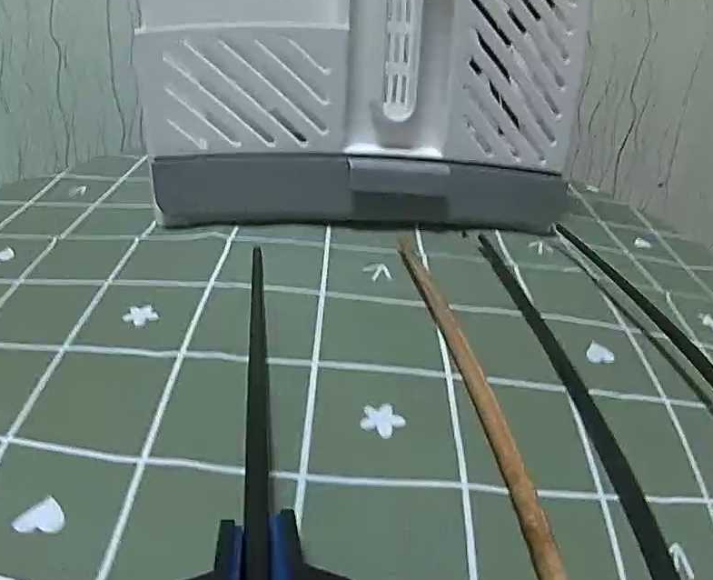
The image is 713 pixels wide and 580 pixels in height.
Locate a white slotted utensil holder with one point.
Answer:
(361, 98)

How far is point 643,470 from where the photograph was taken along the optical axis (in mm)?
170

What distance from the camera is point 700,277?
325 mm

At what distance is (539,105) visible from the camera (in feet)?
0.960

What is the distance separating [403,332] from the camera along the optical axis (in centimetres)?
22.1

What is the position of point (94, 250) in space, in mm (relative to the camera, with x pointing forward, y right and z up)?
(263, -132, 24)

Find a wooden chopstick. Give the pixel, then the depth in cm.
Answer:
(497, 435), 17.3 cm

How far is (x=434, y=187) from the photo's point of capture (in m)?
0.295

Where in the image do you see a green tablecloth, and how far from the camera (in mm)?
(69, 381), 178 mm

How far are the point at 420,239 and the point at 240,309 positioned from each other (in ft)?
0.388

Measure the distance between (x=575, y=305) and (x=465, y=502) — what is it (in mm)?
142

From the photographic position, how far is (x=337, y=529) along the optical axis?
0.140m

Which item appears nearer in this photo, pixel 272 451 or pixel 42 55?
pixel 272 451

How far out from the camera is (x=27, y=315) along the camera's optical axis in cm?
21.1

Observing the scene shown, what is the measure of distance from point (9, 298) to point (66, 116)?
1.939ft

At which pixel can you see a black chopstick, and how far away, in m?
(256, 381), 0.184 m

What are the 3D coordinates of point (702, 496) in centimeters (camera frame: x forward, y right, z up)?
(16.2, 12.7, -6.4)

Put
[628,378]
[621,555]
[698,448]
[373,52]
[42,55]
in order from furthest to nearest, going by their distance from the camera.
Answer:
[42,55] → [373,52] → [628,378] → [698,448] → [621,555]

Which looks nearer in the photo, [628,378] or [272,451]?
[272,451]

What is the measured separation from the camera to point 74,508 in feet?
0.436

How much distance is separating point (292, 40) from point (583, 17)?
0.160 metres
